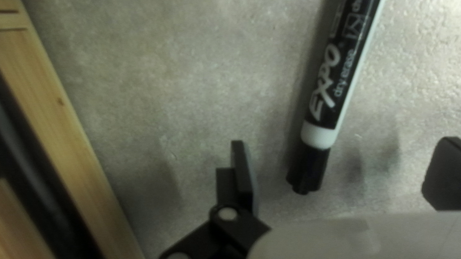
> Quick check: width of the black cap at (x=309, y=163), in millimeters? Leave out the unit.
16
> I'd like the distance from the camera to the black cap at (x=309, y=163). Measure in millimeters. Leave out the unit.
160
